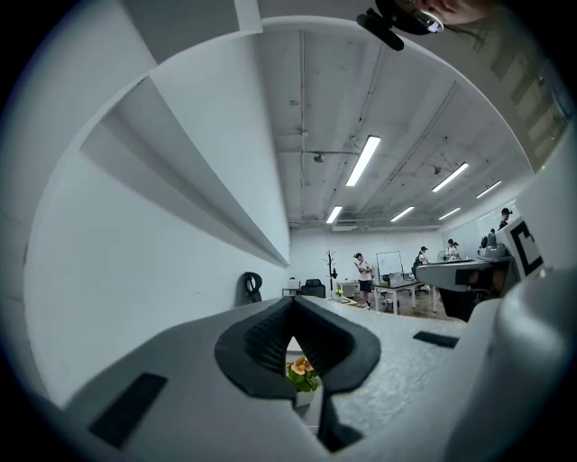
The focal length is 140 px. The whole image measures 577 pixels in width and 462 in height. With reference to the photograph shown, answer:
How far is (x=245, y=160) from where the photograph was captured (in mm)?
752

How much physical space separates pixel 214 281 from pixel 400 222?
24.372ft

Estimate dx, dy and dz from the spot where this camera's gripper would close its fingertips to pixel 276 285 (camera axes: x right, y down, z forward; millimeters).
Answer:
(-279, 1132, 2703)

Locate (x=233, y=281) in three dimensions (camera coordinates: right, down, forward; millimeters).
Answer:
(-395, 371, 911)

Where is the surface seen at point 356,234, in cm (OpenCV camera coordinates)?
(293.4, 15.9, 558.5)

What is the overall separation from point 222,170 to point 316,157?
6.567 feet

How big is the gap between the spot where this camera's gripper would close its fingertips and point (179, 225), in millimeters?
549

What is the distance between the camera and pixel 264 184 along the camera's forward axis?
127.5 centimetres

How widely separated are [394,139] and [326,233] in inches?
163.05

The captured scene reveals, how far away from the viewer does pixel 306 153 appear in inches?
87.20

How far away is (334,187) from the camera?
364.3 centimetres

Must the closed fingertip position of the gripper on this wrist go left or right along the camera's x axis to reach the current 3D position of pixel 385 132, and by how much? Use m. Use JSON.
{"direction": "right", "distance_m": 1.854}

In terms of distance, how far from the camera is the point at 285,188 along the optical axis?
10.808 feet

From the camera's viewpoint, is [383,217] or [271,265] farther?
[383,217]

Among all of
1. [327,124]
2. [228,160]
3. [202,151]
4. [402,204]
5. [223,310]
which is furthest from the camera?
[402,204]

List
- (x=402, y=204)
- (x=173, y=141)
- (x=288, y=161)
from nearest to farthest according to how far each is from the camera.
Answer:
(x=173, y=141), (x=288, y=161), (x=402, y=204)

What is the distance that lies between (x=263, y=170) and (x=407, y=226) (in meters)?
7.160

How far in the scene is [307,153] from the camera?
2.210 meters

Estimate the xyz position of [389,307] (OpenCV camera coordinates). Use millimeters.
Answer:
(2617, 2012, 2833)

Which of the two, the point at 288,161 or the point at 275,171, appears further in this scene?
the point at 288,161

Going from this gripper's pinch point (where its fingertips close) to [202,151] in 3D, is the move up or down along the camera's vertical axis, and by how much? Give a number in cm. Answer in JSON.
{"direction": "up", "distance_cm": 30.5}

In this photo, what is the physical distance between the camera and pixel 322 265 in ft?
17.012

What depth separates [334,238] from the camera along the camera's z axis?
18.314 ft

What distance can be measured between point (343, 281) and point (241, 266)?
4.907 meters

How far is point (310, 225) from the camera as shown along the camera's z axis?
575.4 cm

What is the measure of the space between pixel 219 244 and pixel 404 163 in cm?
429.0

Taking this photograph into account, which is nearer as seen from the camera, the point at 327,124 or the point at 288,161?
the point at 327,124
